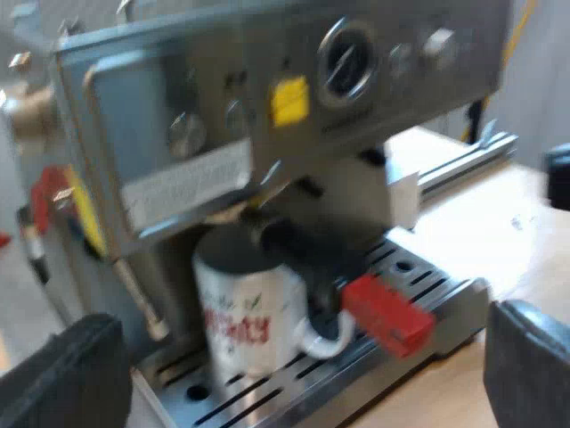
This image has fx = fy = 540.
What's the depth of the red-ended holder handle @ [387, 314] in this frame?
10.4 inches
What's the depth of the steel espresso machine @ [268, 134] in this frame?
11.4 inches
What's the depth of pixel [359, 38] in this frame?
12.0 inches
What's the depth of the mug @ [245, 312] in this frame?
15.2 inches
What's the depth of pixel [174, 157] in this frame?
10.2 inches
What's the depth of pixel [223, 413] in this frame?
15.5 inches
